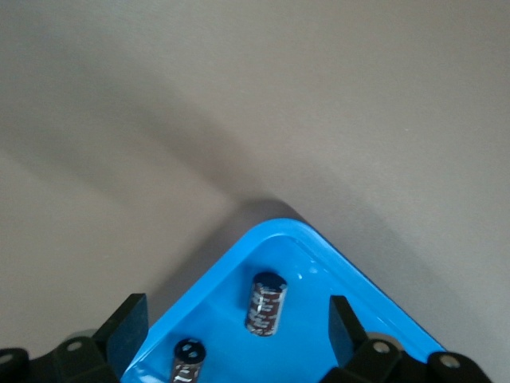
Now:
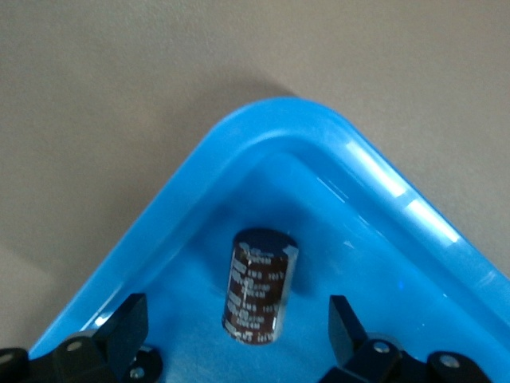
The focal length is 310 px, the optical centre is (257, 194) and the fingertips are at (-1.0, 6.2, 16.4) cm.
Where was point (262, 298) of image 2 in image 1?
[268, 312]
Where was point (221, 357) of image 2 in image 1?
[240, 345]
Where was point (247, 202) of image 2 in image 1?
[259, 259]
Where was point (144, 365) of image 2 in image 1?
[197, 350]
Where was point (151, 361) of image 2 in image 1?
[200, 348]
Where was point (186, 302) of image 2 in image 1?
[221, 313]
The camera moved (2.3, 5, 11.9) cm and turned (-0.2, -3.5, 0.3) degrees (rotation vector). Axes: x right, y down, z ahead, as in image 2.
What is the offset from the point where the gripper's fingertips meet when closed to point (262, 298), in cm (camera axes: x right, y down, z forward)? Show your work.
In image 1: (268, 312)
Lens distortion: small
Corrected for the turn = (268, 312) rotated by (0.2, 3.5, -0.3) degrees = (288, 311)
Disparity in x = 288 - 262 = 26 px
Pixels from centre = 288 - 257 = 31 px
Depth = (focal length * move right - pixels from centre * move ahead) / disparity = (310 * 2.3 - 31 * 11.9) / 26 = (713 - 368.9) / 26 = 344.1 / 26 = 13.2 cm
Right of the camera = (x - centre x) * depth / focal length = (262 - 257) * 13.2 / 310 = 0.2 cm
Down from the camera = (y - centre y) * depth / focal length = (298 - 194) * 13.2 / 310 = 4.4 cm
Offset = (right, down, depth) - fingertips = (0.2, 4.4, 13.2) - (-1.0, 6.2, 16.4) = (1.2, -1.8, -3.2) cm
Would closing now pinch that exact spot? no
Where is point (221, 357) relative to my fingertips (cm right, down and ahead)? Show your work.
In image 1: (240, 345)
Lens distortion: small
Corrected for the turn = (240, 345) rotated by (0.2, 3.5, -0.3) degrees = (260, 343)
Disparity in x = 260 - 221 = 39 px
Pixels from centre = 260 - 257 = 3 px
Depth = (focal length * move right - pixels from centre * move ahead) / disparity = (310 * 2.3 - 3 * 11.9) / 39 = (713 - 35.7) / 39 = 677.3 / 39 = 17.4 cm
Right of the camera = (x - centre x) * depth / focal length = (221 - 257) * 17.4 / 310 = -2.0 cm
Down from the camera = (y - centre y) * depth / focal length = (357 - 194) * 17.4 / 310 = 9.1 cm
Offset = (right, down, depth) - fingertips = (-2.0, 9.1, 17.4) - (-1.0, 6.2, 16.4) = (-1.0, 2.9, 1.0) cm
Would closing now pinch that exact spot? no
